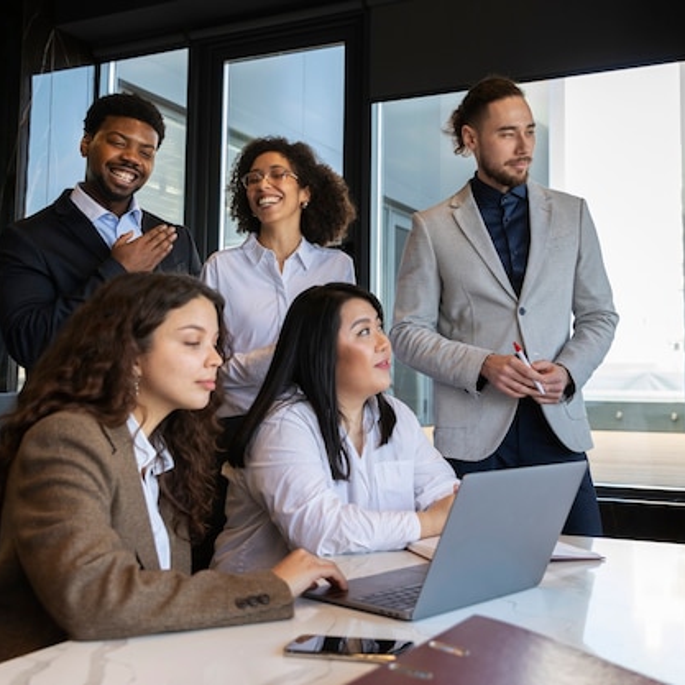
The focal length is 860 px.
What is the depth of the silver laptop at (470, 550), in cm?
107.9
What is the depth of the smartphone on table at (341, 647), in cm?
89.2
